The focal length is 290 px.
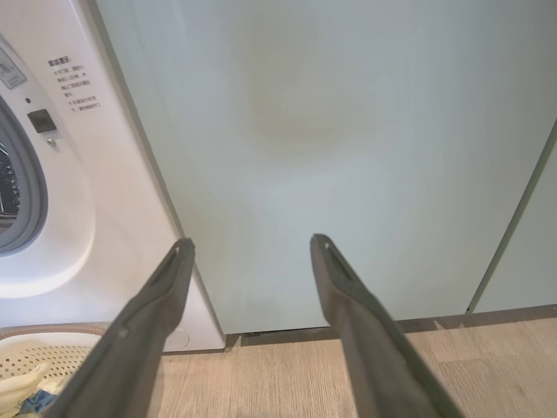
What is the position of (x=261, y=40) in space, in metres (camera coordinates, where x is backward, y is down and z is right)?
(-0.234, -0.141, -0.014)

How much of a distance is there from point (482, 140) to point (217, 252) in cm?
33.0

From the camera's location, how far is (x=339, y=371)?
1.715 feet

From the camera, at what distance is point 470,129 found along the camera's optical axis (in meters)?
0.30

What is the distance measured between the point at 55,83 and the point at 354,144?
0.961 ft

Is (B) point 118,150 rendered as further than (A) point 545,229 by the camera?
No

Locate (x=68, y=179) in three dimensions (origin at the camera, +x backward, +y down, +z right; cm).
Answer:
(-31.7, -3.6, -25.3)

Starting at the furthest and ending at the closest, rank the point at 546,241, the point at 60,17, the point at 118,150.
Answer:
the point at 546,241 > the point at 118,150 > the point at 60,17

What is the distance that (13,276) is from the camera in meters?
0.41

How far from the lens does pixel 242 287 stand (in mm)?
426

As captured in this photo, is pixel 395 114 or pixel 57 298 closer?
pixel 395 114

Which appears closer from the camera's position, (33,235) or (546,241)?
(33,235)

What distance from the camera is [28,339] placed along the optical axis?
0.47 meters

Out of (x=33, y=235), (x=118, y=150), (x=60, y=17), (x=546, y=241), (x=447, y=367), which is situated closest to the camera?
(x=60, y=17)

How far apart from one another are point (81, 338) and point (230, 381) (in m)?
0.28

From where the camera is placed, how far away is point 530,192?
353 millimetres

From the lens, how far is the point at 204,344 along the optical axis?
525 mm

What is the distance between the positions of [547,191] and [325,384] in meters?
0.44

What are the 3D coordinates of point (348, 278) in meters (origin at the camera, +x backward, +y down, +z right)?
(-0.086, 0.021, 0.021)

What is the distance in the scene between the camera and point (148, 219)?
0.34 m

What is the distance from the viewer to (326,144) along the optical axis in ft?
0.97

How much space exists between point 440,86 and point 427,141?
5.5 cm

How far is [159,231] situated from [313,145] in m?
0.22
